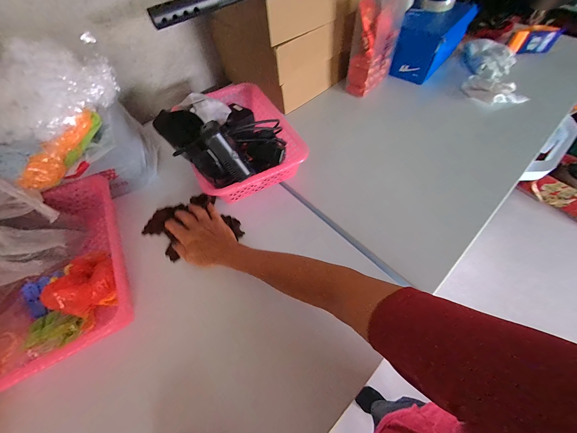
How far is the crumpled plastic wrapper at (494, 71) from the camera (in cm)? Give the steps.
Opposite edges: (462, 44), (528, 100)
Physical size ≈ 24.1 cm
Apparent size = √((528 - 462)² + (100 - 44)²) = 87 px
Focal length ≈ 240 px
Depth = focal length · physical size / apparent size = 240 · 24.1 / 87 = 66.5 cm
